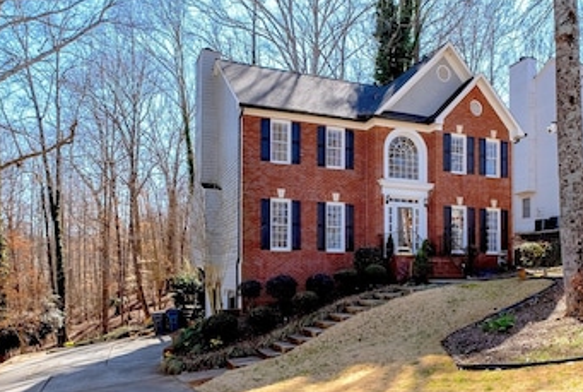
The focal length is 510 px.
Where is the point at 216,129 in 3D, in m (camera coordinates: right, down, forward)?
(-2.74, -2.47, 20.44)

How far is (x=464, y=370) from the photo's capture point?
291 inches

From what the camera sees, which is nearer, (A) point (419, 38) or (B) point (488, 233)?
(B) point (488, 233)

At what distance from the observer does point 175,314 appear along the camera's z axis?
2422cm

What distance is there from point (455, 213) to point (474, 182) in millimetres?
1556

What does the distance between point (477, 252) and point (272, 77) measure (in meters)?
10.1

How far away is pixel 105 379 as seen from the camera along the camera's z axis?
13.6 metres

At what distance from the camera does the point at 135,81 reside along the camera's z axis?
103 ft

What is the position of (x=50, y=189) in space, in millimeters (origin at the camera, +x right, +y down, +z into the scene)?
(-12463, -218, 29200)

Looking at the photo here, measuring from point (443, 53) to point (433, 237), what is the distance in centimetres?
723

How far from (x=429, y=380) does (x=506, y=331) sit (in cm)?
231

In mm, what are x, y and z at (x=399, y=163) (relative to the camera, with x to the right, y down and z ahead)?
(4063, -1184, 18924)

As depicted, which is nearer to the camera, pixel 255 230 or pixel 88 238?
pixel 255 230

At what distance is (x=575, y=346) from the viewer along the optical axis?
6.82 m

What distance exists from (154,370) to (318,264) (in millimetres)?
6164

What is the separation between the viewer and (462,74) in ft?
67.9

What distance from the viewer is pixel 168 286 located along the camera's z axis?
31678 millimetres

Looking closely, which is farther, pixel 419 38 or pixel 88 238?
pixel 88 238

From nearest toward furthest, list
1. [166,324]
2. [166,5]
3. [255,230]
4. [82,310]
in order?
[255,230]
[166,324]
[166,5]
[82,310]

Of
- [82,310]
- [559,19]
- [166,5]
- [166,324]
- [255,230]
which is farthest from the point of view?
[82,310]

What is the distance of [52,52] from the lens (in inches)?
586

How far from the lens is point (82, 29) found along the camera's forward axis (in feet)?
50.9

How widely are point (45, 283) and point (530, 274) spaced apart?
28.8 meters
